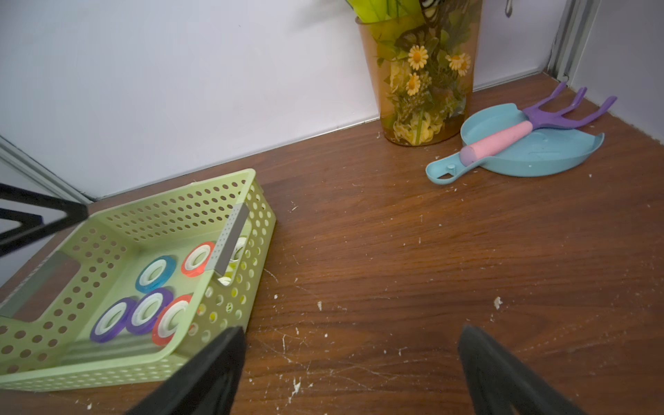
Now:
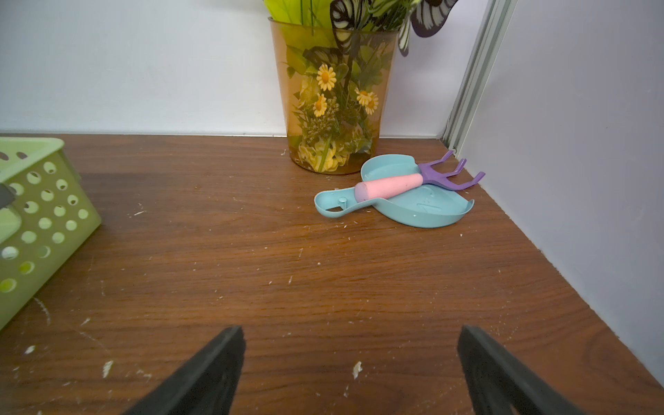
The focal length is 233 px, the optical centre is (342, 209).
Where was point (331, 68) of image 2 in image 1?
[422, 47]
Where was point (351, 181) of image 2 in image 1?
[450, 146]
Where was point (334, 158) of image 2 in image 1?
[429, 128]
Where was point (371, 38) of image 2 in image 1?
[459, 2]
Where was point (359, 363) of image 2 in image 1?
[498, 298]
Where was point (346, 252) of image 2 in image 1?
[463, 212]
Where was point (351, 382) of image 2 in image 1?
[494, 311]
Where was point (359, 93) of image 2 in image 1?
[451, 60]
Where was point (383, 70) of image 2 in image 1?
[471, 25]
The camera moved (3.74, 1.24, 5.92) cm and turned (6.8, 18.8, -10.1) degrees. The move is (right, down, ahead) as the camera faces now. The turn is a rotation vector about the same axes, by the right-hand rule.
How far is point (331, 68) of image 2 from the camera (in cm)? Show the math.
Match in image 1: (422, 47)
Lens distortion: small, but non-square pixels can throw off triangulation
Depth ≈ 26.8 cm
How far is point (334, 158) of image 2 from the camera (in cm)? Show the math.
Match in image 1: (429, 128)
Lens distortion: small
Without the rotation = (429, 128) rotated by (-6.8, -18.8, 10.1) degrees = (357, 171)
Parallax in x = 357 − 334 = 23 px
Pixels from centre = 357 − 342 = 15 px
Depth = (focal length × move right − pixels from centre × move ahead) ÷ parallax = (233 × 3.74 − 15 × 5.92) ÷ 23 = (871.42 − 88.8) ÷ 23 = 782.62 ÷ 23 = 34.0 cm
